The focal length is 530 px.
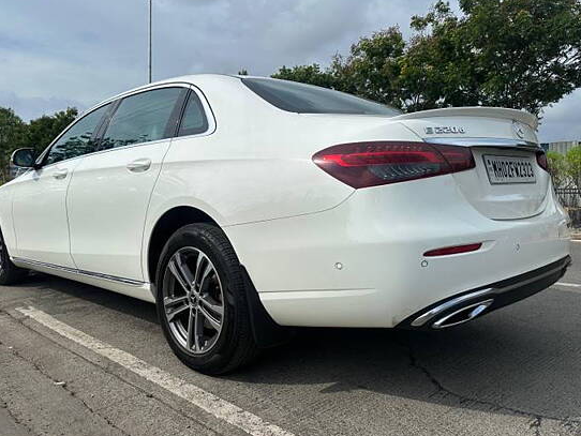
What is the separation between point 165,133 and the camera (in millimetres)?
3287

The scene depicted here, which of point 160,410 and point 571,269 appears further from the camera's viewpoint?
point 571,269

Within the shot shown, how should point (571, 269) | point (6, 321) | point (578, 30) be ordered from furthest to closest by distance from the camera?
point (578, 30), point (571, 269), point (6, 321)

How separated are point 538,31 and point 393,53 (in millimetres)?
5714

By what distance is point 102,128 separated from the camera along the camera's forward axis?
13.1 feet

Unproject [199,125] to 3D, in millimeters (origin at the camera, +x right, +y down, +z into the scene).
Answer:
(-522, -531, 3057)

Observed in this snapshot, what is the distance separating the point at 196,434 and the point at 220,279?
76 cm

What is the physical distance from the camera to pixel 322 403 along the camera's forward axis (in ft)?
8.39

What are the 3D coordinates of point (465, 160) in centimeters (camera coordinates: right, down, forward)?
(80, -27, 248)

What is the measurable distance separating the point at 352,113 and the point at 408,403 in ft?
4.98

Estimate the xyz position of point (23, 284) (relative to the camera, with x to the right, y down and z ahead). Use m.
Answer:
(-2.71, 0.67, 5.35)

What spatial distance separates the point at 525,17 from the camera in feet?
39.7

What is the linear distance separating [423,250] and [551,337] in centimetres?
184

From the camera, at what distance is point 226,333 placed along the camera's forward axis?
8.77ft

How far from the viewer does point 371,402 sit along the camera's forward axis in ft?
8.41

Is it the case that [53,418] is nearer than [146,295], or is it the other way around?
[53,418]

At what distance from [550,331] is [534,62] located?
430 inches

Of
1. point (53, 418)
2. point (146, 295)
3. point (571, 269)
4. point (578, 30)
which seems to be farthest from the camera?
point (578, 30)

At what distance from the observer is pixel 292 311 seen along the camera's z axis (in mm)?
2494

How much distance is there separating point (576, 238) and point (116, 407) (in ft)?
31.4

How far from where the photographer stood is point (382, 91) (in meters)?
17.5

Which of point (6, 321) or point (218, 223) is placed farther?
point (6, 321)

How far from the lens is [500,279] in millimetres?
2450
